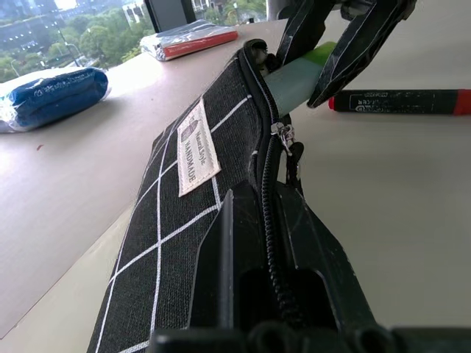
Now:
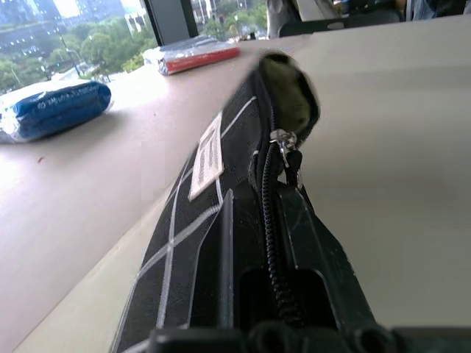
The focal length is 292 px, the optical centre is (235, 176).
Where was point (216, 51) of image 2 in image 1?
[214, 34]
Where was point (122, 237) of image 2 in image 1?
[120, 217]
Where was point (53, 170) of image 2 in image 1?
[51, 157]
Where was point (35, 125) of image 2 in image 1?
[33, 113]
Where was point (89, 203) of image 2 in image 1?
[87, 186]
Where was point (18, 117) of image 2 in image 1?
[14, 105]
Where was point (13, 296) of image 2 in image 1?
[12, 276]
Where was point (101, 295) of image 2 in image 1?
[98, 272]
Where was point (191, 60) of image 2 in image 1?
[189, 45]
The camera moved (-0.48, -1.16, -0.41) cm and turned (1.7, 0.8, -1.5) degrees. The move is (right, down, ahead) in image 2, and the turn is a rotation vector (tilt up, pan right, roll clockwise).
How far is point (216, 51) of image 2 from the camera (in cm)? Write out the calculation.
Same point in image 1: (214, 34)
Lens distortion: small
Without the rotation = (214, 34) rotated by (-1.7, -0.8, 1.5) degrees = (214, 44)
Parallax in y = 44 - 51 = -7 px, too small to triangulate
Estimated depth ~ 57.9 cm
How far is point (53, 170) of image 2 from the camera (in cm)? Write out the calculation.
Same point in image 1: (51, 157)
Lens distortion: small
Without the rotation = (51, 157) rotated by (-1.7, -0.8, 1.5) degrees = (46, 161)
Parallax in y = 161 - 170 = -9 px, too small to triangulate
Estimated depth ~ 32.6 cm
